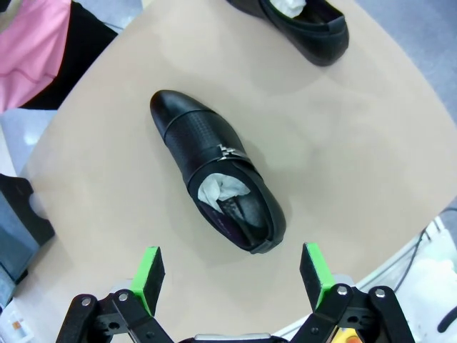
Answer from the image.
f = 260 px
<question>What's the camera's distance to the shoe located at x=227, y=189?</question>
<answer>0.301 metres, roughly.</answer>
<question>Could you tell me the width of the shoe located at x=227, y=189?</question>
<answer>Somewhere near 0.081 metres.</answer>
